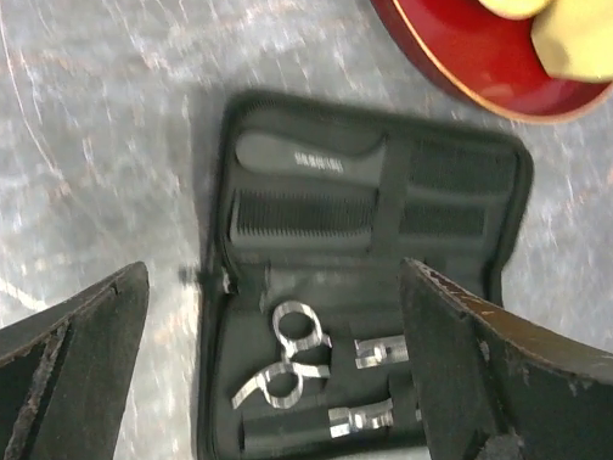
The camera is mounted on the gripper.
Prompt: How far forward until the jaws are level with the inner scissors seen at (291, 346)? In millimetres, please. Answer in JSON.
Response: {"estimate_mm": 34}

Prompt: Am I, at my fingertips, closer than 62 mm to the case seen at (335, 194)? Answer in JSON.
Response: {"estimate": false}

